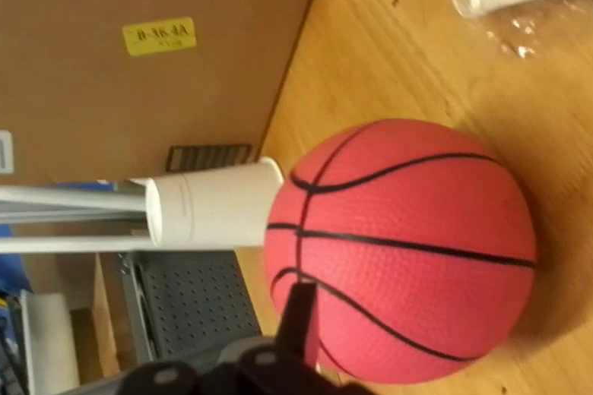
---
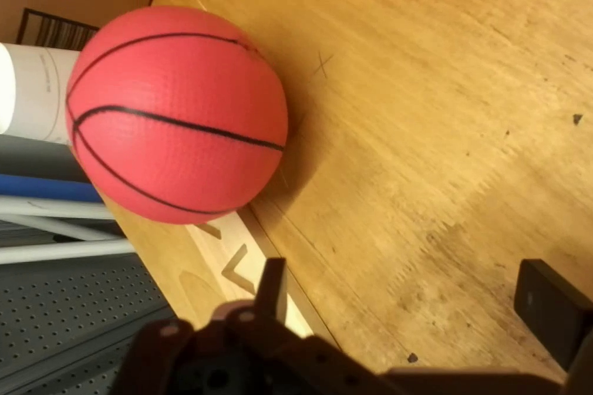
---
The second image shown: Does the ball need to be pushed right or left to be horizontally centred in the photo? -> right
